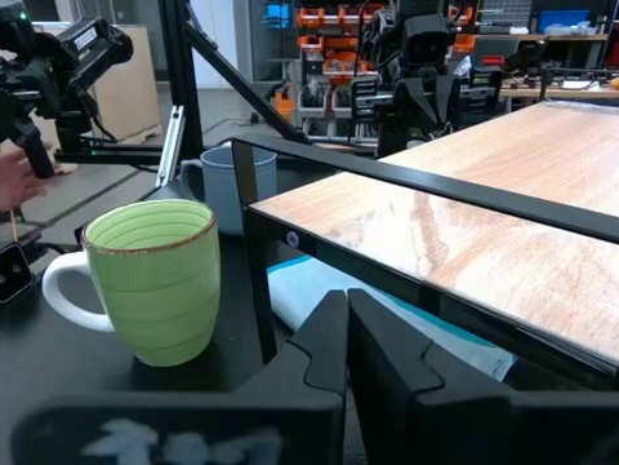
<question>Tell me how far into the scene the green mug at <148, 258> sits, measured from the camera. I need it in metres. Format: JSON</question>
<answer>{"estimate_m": 0.258}</answer>
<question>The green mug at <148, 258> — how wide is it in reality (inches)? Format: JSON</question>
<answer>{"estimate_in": 4.6}</answer>
